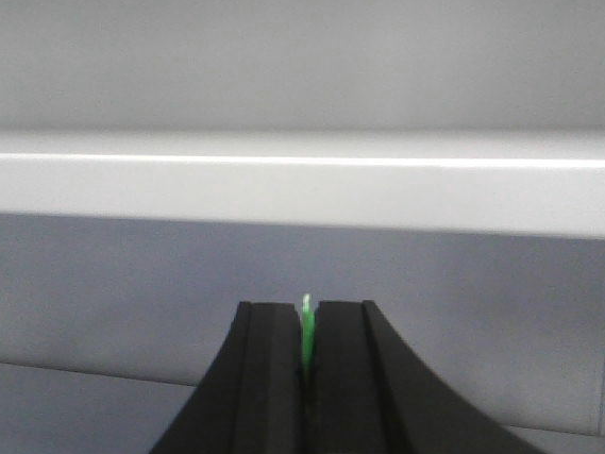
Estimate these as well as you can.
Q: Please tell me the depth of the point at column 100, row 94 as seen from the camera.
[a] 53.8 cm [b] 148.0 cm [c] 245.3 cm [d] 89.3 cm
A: [a] 53.8 cm
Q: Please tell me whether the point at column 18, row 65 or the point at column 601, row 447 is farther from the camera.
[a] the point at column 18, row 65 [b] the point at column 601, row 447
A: [a] the point at column 18, row 65
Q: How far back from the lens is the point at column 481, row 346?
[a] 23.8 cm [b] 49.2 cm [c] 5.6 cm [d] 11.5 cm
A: [b] 49.2 cm
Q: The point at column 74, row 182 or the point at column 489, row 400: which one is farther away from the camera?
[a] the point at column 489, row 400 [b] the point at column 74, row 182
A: [a] the point at column 489, row 400
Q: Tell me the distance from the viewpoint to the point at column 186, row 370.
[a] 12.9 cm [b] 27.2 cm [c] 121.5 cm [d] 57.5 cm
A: [d] 57.5 cm
